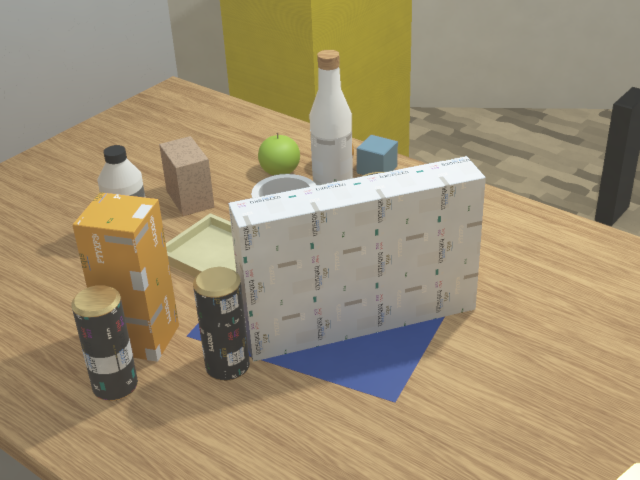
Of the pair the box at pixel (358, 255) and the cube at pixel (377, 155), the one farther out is the cube.
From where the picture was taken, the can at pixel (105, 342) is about 1013 millimeters away.
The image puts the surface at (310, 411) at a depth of 1043 millimeters.
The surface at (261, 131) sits 1582 millimeters from the camera.
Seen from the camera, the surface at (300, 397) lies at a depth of 1061 millimeters.
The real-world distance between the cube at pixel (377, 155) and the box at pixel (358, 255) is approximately 379 millimeters.
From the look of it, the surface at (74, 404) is 1066 millimeters from the camera.
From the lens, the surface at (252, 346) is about 1098 millimeters away.
